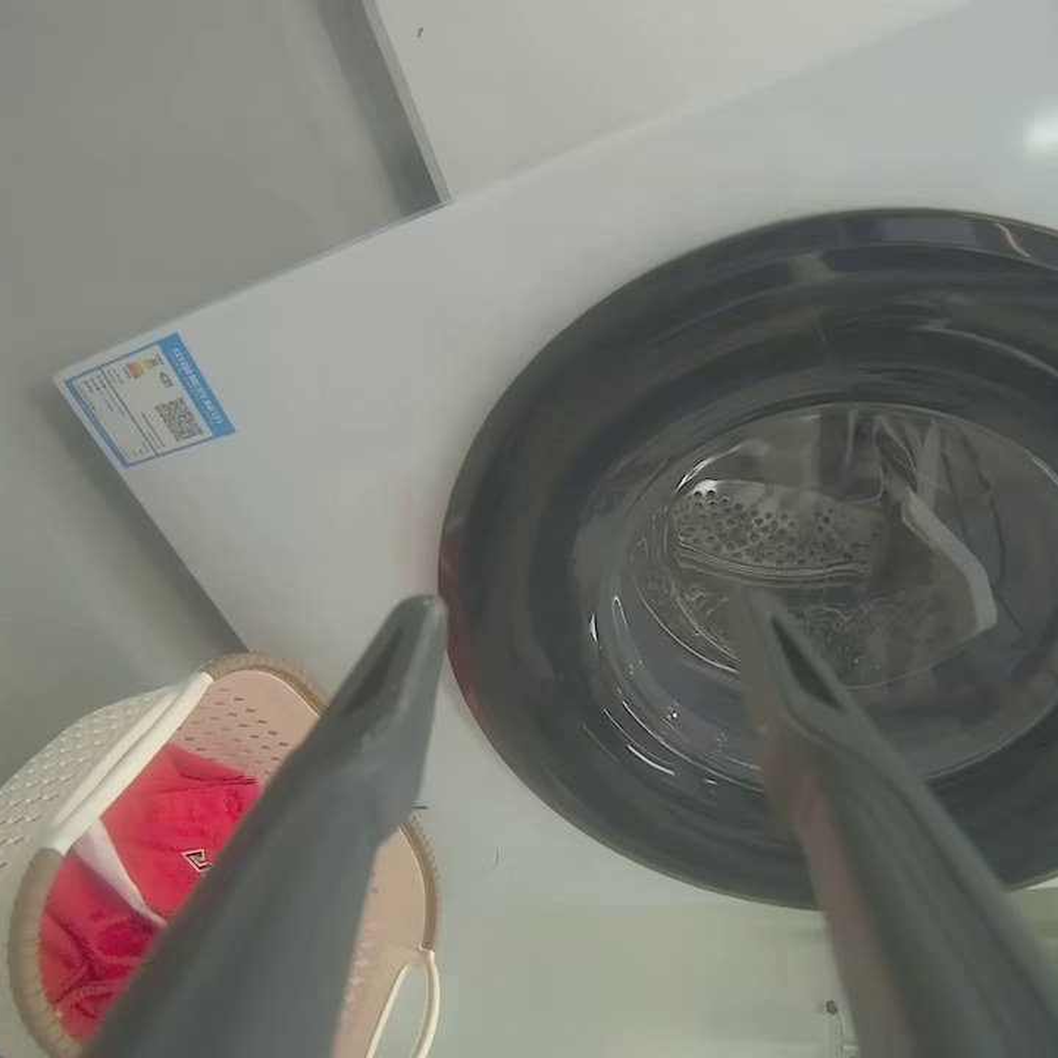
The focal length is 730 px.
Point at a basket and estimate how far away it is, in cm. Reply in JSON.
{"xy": [237, 714], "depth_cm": 48.8}
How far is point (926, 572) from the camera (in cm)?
45.8
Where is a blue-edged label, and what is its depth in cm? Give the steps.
Position in the image: (146, 398)
Edges: (127, 354), (169, 451)
Span in pixels = √((169 - 127)² + (451 - 354)²) = 106 px
Actual span ≈ 6.8 cm
Distance = focal length · actual span / span in pixels = 730 · 6.8 / 106 = 46.8 cm
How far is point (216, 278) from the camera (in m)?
0.696
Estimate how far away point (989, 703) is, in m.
0.474
